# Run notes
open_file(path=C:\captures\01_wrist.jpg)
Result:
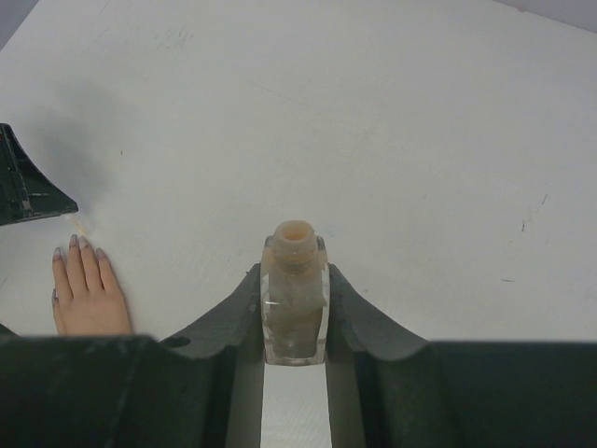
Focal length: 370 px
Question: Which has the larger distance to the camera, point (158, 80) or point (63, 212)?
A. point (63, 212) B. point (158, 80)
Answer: B

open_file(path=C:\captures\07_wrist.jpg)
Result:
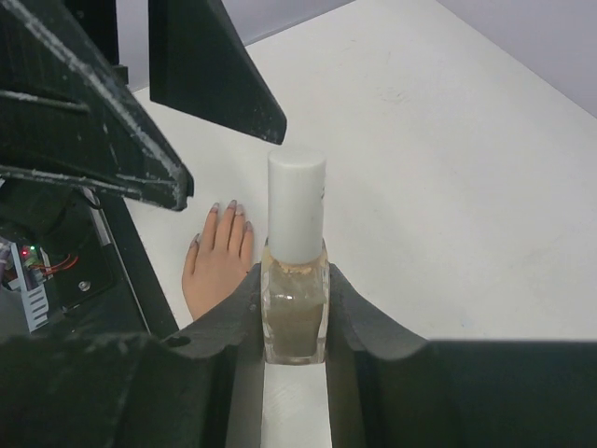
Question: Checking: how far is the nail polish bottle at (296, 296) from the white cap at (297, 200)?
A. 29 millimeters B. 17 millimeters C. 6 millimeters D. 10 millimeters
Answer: A

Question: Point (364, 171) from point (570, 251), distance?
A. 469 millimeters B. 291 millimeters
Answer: B

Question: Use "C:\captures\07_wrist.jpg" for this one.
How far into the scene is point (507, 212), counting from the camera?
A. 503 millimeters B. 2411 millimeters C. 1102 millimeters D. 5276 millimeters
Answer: A

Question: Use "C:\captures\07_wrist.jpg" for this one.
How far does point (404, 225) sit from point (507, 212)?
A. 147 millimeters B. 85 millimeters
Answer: A

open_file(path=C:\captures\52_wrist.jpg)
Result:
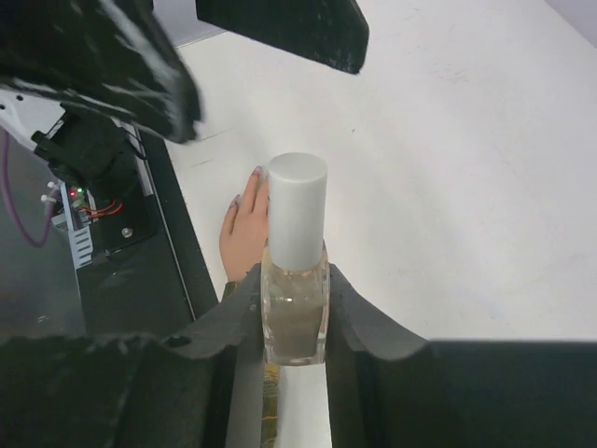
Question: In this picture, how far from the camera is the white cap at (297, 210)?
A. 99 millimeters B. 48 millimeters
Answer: A

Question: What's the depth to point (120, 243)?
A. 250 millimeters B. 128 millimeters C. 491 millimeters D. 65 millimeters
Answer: C

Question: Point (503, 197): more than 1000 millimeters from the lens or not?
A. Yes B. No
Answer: B

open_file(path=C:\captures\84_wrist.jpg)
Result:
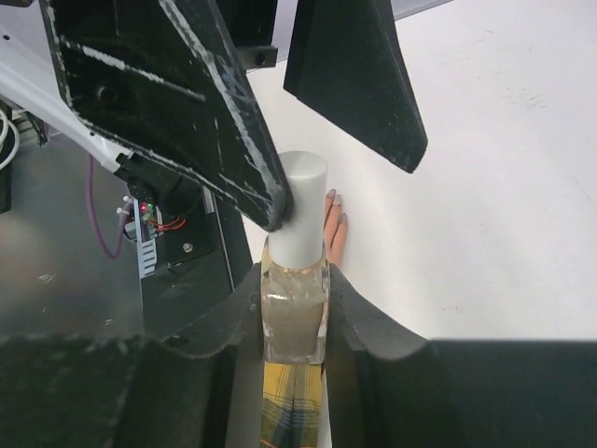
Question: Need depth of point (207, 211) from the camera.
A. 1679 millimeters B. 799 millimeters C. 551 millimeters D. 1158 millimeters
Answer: C

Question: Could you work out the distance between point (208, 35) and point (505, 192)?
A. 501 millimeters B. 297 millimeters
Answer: A

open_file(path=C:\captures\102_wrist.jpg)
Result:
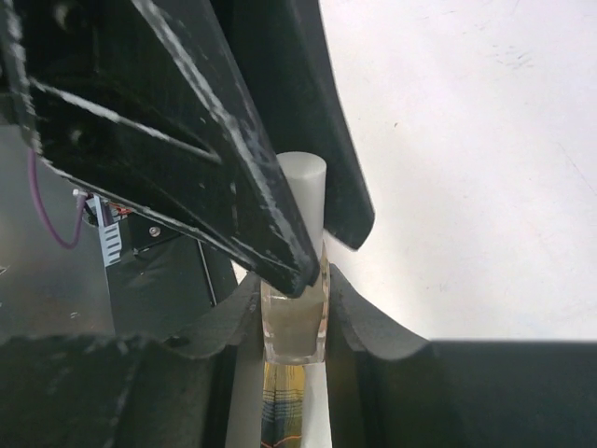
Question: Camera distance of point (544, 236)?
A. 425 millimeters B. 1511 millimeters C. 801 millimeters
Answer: A

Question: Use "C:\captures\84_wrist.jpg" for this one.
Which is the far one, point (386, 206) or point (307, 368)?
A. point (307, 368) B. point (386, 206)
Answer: B

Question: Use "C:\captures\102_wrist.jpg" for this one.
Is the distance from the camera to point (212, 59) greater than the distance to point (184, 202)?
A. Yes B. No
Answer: B

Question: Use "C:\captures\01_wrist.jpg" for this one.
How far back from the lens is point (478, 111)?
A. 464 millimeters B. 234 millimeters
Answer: A

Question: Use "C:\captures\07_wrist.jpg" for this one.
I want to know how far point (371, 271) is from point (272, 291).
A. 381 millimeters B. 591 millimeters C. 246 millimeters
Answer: A

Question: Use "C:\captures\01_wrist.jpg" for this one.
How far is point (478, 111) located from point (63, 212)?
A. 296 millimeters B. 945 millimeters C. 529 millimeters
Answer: C

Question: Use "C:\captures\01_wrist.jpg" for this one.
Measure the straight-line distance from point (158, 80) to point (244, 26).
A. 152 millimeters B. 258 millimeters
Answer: A

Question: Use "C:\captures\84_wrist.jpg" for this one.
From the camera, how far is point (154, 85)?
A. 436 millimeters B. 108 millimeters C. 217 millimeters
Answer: B

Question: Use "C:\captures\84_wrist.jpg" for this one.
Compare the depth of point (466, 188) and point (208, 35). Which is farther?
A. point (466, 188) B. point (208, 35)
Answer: A

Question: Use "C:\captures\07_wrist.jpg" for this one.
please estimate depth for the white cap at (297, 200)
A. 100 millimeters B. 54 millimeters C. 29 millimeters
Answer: A

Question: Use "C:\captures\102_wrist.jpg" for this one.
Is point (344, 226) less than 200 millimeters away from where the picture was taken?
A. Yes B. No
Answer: A

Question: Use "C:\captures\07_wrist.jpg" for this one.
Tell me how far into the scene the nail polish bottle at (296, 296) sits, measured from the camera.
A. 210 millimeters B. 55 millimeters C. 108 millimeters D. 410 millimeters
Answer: C

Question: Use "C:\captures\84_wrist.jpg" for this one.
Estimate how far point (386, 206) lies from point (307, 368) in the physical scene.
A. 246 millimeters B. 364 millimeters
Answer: A

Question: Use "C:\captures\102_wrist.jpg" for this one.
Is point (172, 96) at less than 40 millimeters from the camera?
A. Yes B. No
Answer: B

